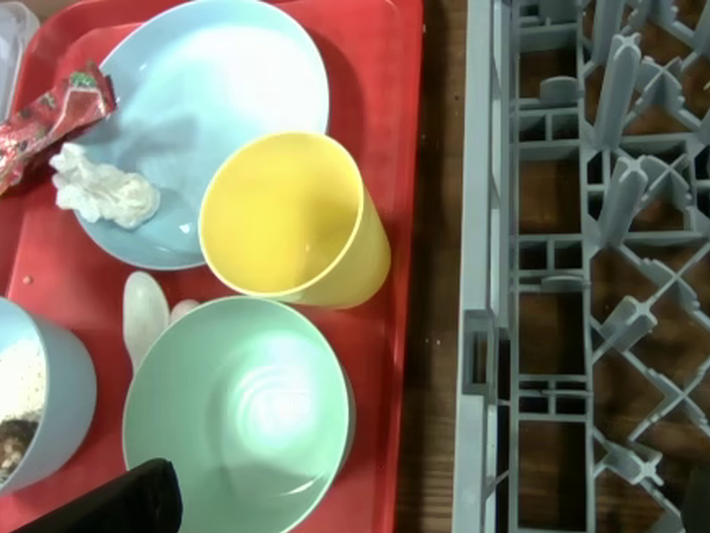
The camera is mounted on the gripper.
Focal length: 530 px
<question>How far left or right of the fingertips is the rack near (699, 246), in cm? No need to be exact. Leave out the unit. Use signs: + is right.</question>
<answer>+13</answer>
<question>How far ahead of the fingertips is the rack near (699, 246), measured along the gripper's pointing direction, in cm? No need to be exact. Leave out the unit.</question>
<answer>18</answer>
